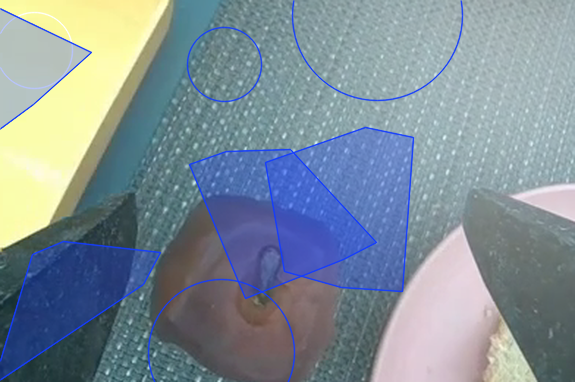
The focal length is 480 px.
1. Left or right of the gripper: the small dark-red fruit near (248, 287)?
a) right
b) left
b
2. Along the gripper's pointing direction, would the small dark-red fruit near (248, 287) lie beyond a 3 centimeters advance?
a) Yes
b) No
b
